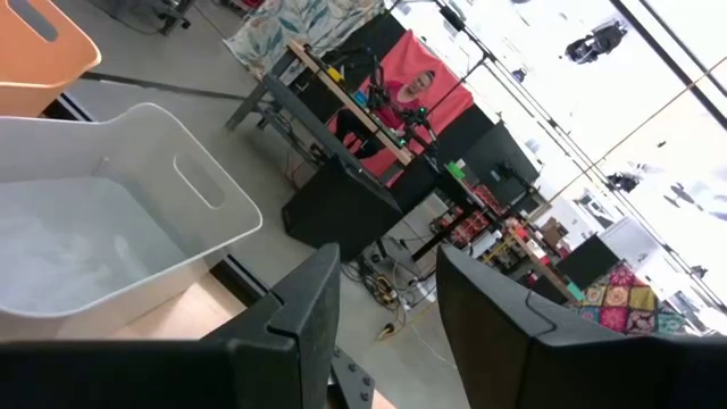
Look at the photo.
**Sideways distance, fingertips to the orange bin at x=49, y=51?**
259 millimeters left

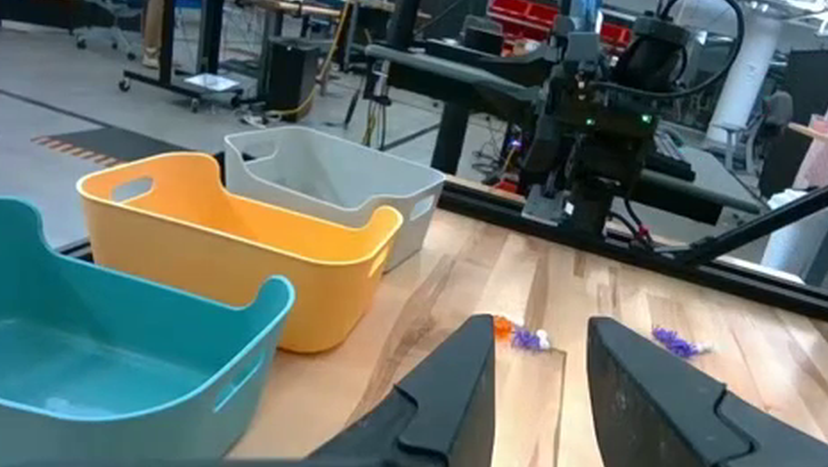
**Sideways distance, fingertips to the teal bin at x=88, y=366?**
243 millimeters left

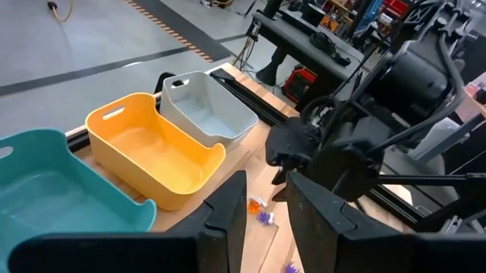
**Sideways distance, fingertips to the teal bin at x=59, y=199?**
269 millimeters left

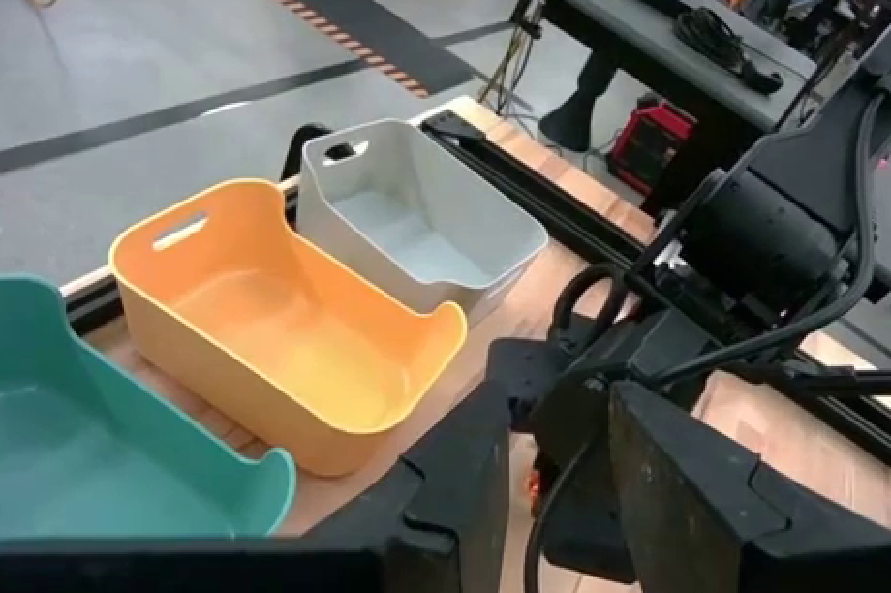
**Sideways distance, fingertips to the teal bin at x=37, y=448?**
269 millimeters left

